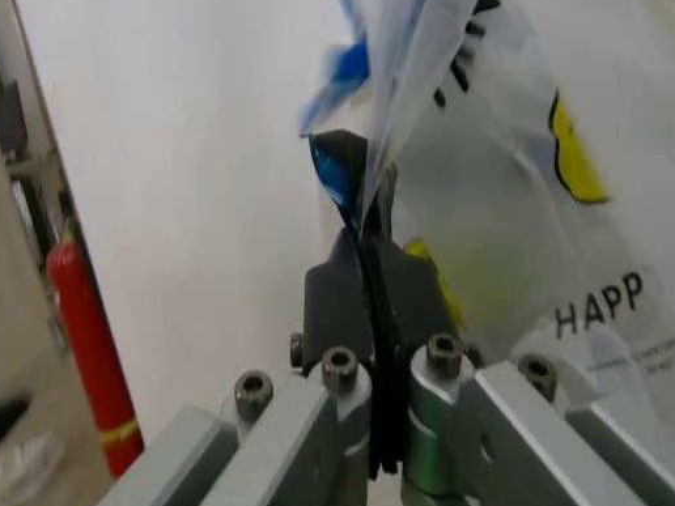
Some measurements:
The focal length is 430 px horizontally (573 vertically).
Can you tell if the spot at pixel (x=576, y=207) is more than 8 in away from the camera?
Yes

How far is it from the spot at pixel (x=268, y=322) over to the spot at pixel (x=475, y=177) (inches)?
13.4

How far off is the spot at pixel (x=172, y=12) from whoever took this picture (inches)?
22.1

